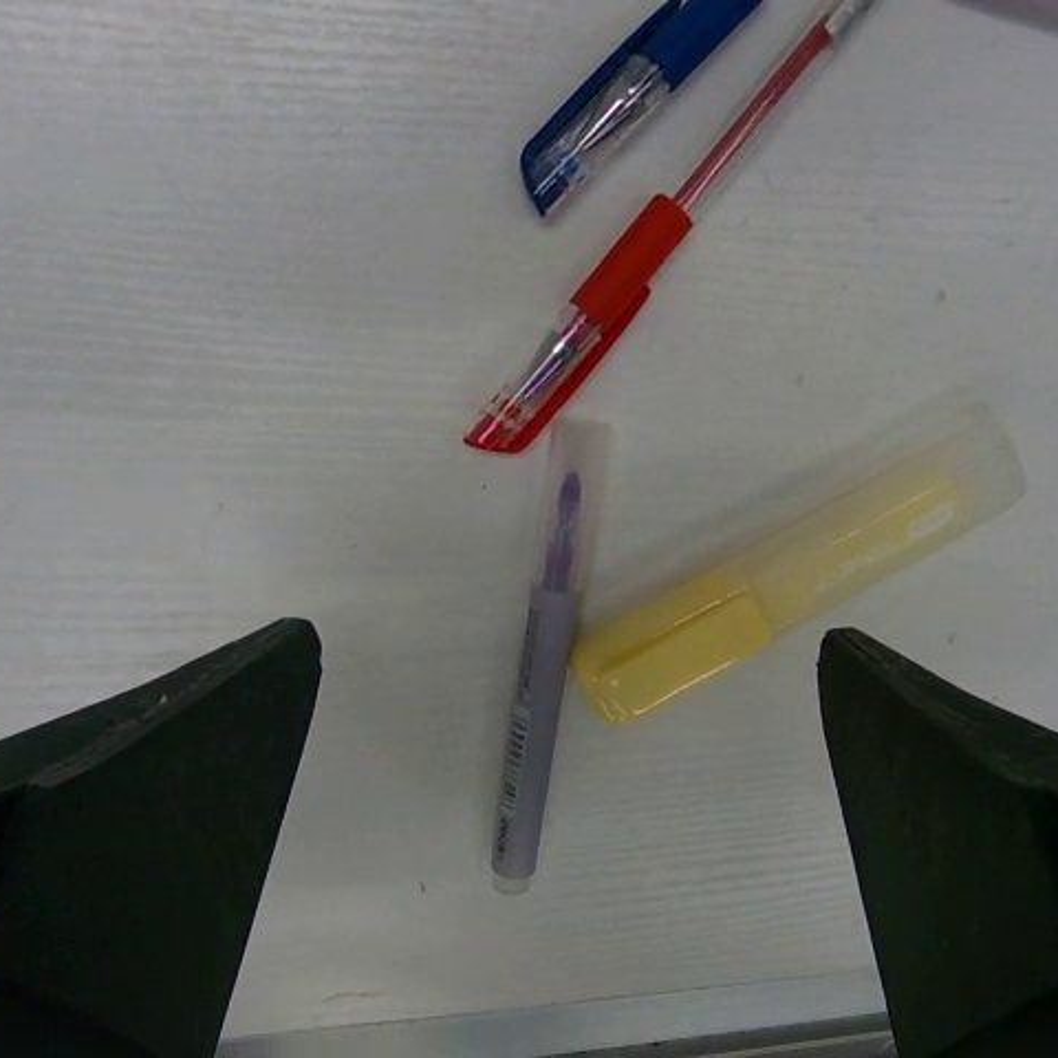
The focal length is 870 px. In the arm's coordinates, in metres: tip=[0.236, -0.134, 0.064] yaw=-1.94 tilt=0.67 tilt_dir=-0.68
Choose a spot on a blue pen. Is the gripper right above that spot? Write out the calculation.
Blue pen: pixel (635, 76)
Going straight down, the gripper lands at: (519, 562)
Offset right in the picture ≈ 0.023 m
Offset up in the picture ≈ 0.101 m
Picture right, in the arm's axes = (cos(yaw), sin(yaw)) = (cos(-1.94), sin(-1.94)) = (-0.361, -0.933)
Picture up, in the arm's axes = (-sin(yaw), cos(yaw)) = (0.933, -0.361)
Move = offset right × picture right + offset up × picture up = 0.023 × (-0.361, -0.933) + 0.101 × (0.933, -0.361) = (0.086, -0.058) m
New position = tip + move = (0.236, -0.134) + (0.086, -0.058) = (0.322, -0.192) m
Distance to move = √(0.086² + (-0.058)²) = 0.104 m
Lined up (within 0.02 m)? 0.104 ≥ 0.02, so no
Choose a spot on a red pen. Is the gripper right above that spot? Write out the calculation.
Red pen: pixel (600, 309)
Going straight down, the gripper lands at: (519, 562)
Offset right in the picture ≈ 0.017 m
Offset up in the picture ≈ 0.056 m
Picture right, in the arm's axes = (cos(yaw), sin(yaw)) = (cos(-1.94), sin(-1.94)) = (-0.361, -0.933)
Picture up, in the arm's axes = (-sin(yaw), cos(yaw)) = (0.933, -0.361)
Move = offset right × picture right + offset up × picture up = 0.017 × (-0.361, -0.933) + 0.056 × (0.933, -0.361) = (0.046, -0.036) m
New position = tip + move = (0.236, -0.134) + (0.046, -0.036) = (0.282, -0.170) m
Distance to move = √(0.046² + (-0.036)²) = 0.058 m
Lined up (within 0.02 m)? 0.058 ≥ 0.02, so no
